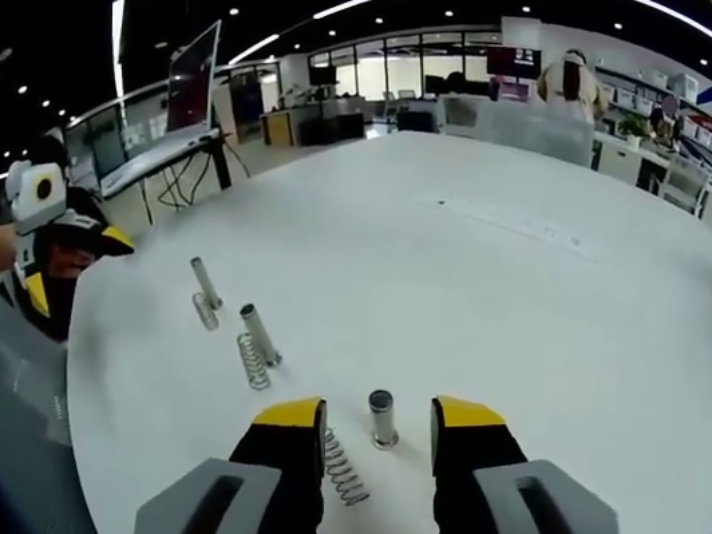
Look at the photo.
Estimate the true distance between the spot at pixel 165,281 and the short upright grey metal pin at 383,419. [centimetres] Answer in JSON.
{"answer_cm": 35.0}
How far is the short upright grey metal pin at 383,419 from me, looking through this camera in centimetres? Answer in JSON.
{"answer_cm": 12.8}
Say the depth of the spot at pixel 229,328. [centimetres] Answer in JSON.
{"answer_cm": 25.0}
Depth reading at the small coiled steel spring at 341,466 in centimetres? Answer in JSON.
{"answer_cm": 14.2}
